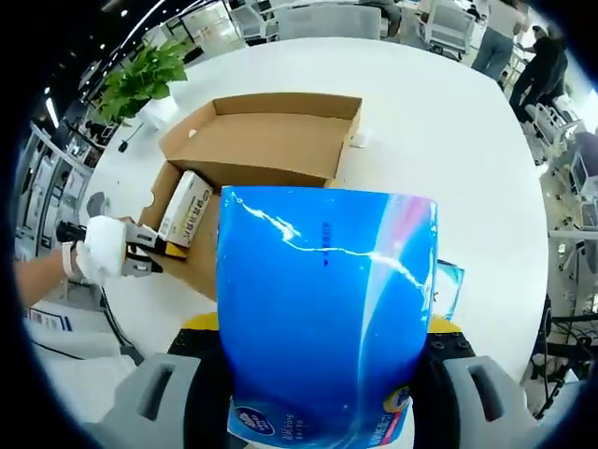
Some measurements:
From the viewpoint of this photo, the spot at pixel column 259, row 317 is 0.062 m away.
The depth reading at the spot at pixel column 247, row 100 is 0.284 m.
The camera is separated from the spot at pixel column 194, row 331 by 0.074 m.
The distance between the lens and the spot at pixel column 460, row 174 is 0.257 m.
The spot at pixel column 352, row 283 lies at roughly 0.063 m from the camera.
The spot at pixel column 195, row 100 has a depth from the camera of 0.470 m.
